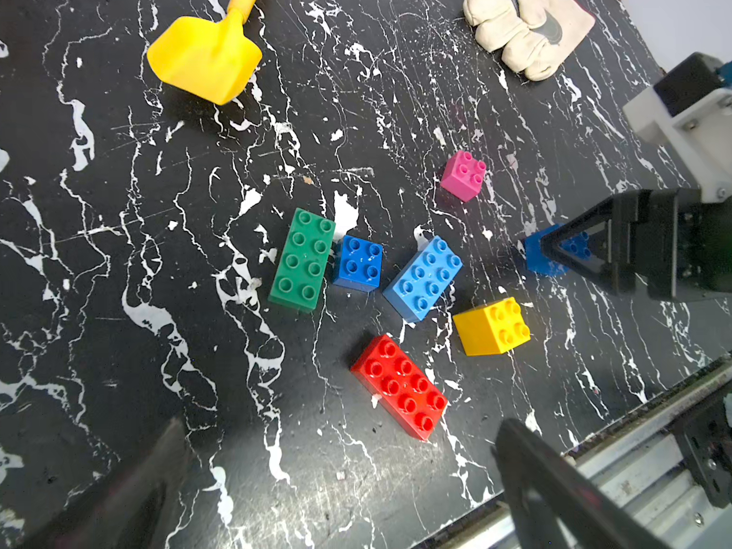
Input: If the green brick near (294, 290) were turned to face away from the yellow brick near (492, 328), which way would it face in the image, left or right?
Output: left
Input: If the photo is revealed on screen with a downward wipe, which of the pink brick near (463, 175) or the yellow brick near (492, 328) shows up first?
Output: the pink brick
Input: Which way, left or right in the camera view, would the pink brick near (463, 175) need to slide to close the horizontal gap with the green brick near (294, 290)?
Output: left
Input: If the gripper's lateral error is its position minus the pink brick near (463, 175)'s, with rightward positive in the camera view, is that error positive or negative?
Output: negative
